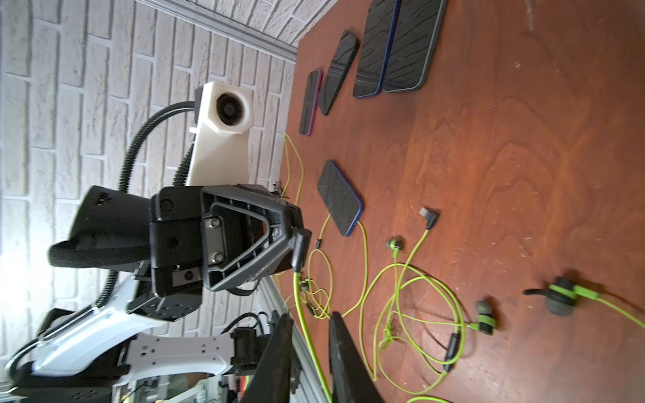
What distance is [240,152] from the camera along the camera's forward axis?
191 millimetres

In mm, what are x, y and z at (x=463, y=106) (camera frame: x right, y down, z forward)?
(157, -87, 232)

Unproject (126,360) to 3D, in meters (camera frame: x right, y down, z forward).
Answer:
(-0.308, 0.253, 0.378)

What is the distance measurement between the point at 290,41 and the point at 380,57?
19.01 inches

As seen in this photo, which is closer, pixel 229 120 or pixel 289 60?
pixel 229 120

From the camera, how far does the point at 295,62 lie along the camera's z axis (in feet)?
2.51

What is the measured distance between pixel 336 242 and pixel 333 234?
18 millimetres

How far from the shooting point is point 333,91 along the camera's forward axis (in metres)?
0.46

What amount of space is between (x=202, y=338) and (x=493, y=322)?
1.722 feet

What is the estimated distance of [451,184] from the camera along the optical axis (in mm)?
237

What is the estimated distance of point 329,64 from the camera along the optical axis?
19.85 inches

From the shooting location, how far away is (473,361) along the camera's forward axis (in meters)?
0.20

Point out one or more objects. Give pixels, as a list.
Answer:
- yellow-green earphone cord (296, 282)

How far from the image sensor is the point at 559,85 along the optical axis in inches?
6.68

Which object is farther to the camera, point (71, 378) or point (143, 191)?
point (143, 191)

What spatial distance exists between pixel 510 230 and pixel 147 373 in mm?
559

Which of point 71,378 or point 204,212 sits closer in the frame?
point 204,212

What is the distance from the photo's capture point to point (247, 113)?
0.18 metres
